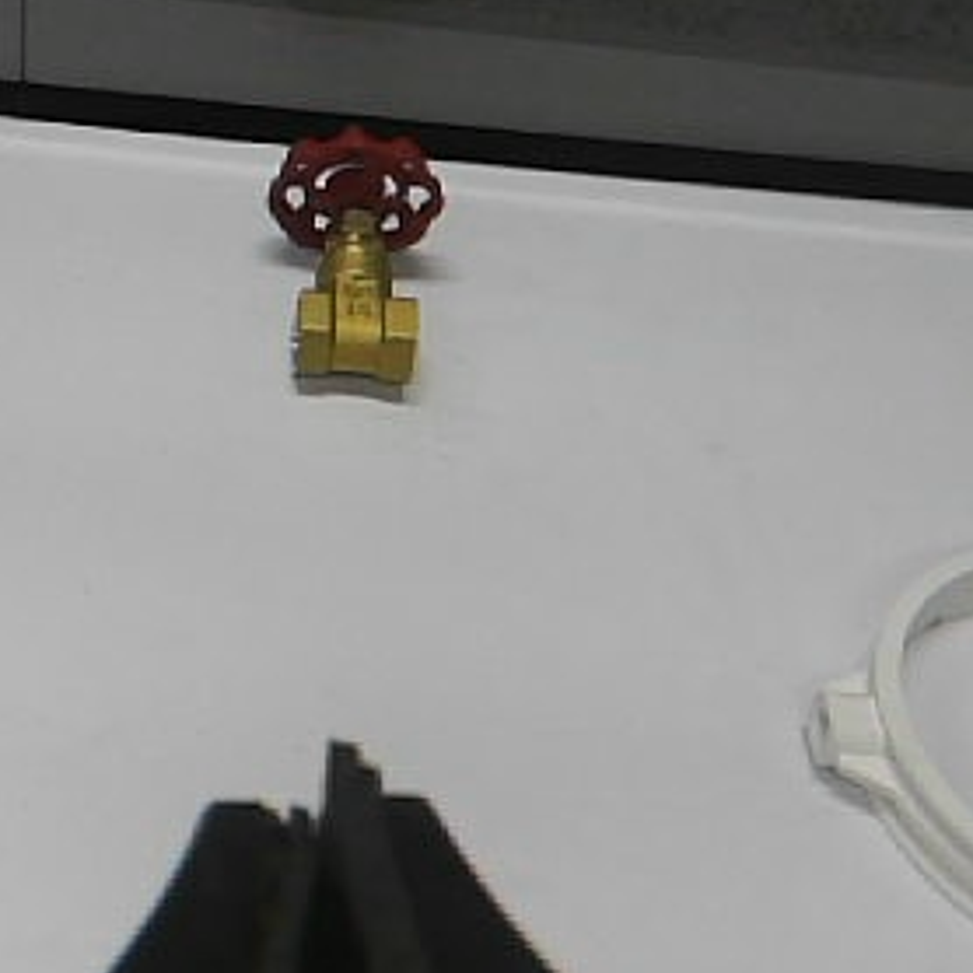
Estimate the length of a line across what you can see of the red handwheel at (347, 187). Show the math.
Actual span ~ 5.0 cm
Opposite edges: (271, 187), (439, 187)
Apparent span = 439 - 271 = 168 px
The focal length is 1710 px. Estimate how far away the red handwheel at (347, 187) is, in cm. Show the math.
Depth = focal length * actual span / apparent span = 1710 * 5.0 / 168 = 50.9 cm
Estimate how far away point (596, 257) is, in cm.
55.2
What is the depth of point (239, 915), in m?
0.104
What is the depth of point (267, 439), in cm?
47.5
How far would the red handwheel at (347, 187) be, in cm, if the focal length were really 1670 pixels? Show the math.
Depth = focal length * actual span / apparent span = 1670 * 5.0 / 168 = 49.7 cm
